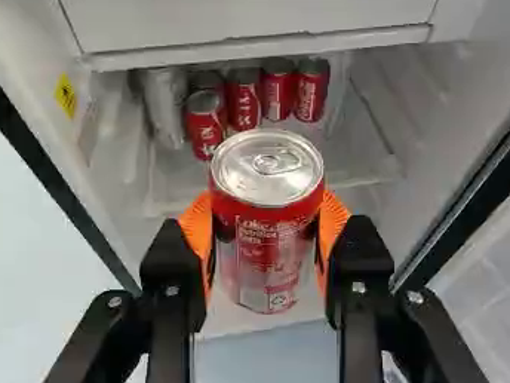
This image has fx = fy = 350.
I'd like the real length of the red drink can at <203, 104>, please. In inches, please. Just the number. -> 3.9
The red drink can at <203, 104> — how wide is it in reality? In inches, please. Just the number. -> 2.0
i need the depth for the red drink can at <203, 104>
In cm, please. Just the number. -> 48.5
